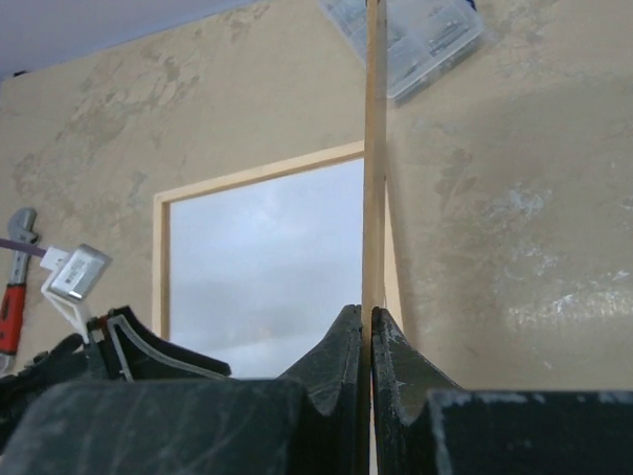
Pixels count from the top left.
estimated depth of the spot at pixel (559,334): 0.423 m
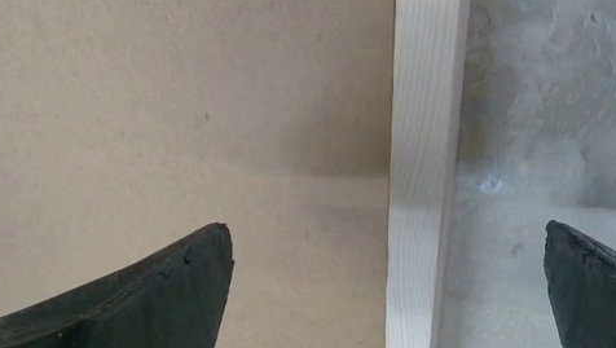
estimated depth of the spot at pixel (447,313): 0.191 m
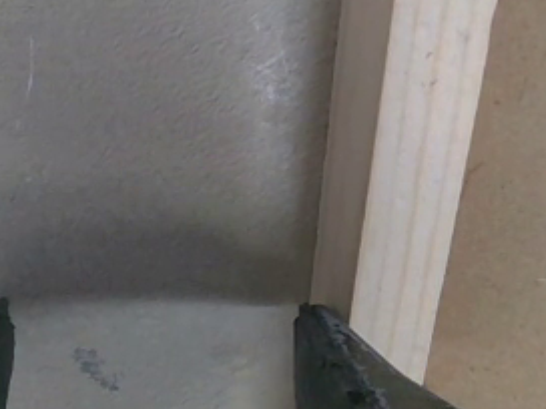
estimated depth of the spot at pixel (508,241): 0.163 m
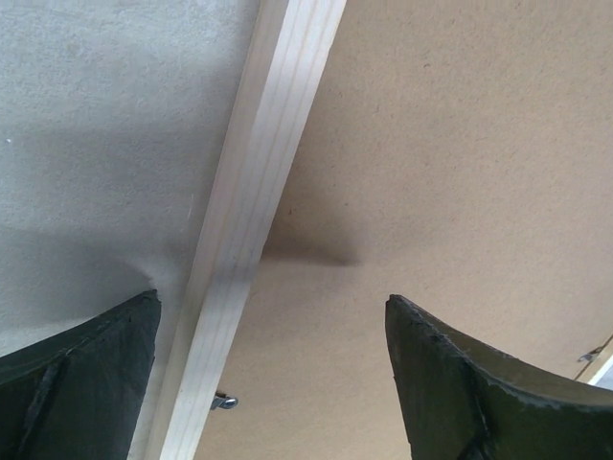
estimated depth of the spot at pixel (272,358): 0.189 m
